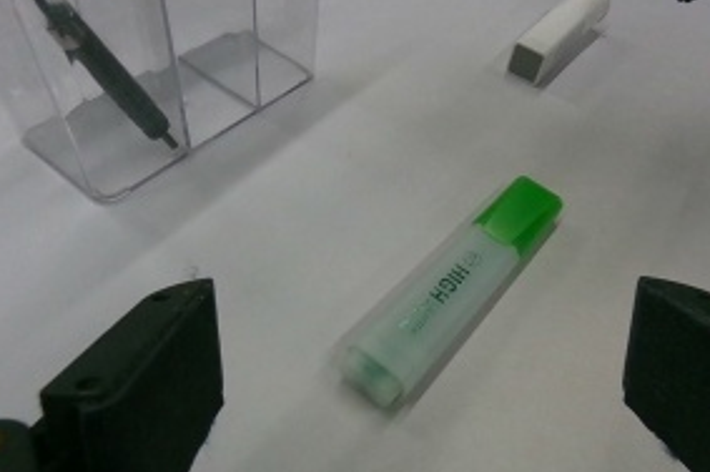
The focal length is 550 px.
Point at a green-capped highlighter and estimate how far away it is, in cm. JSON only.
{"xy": [397, 347], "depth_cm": 17.6}
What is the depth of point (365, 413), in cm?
17.7
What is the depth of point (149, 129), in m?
0.207
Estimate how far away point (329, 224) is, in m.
0.223
